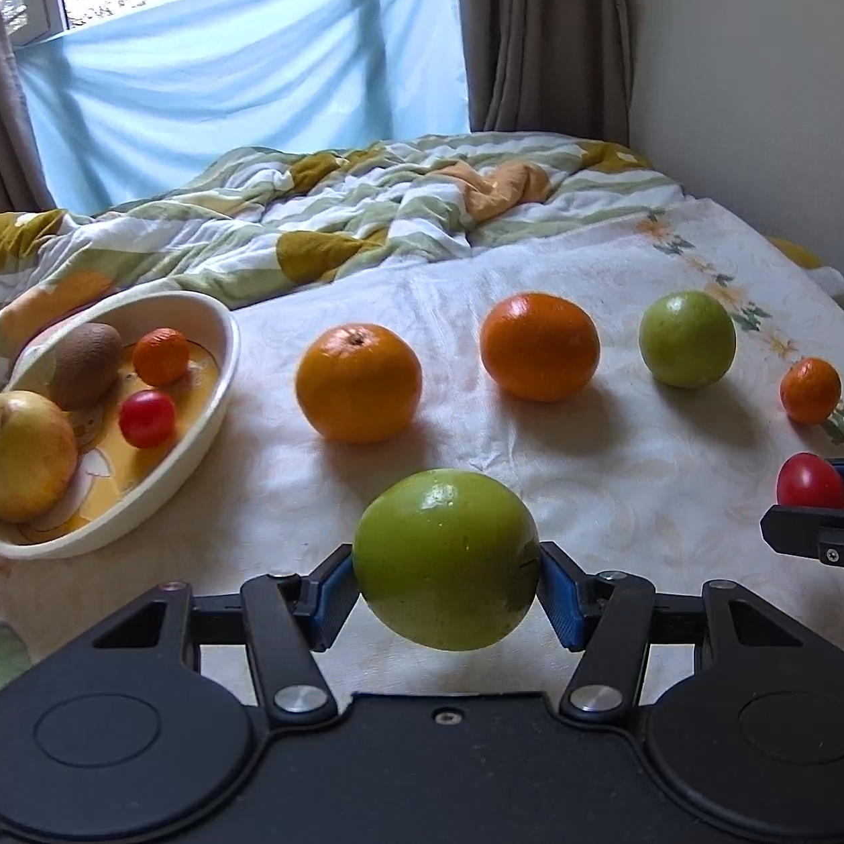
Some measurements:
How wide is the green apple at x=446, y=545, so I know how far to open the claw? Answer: roughly 1.9 inches
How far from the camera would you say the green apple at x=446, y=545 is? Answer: roughly 4.6 inches
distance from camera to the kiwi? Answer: roughly 9.3 inches
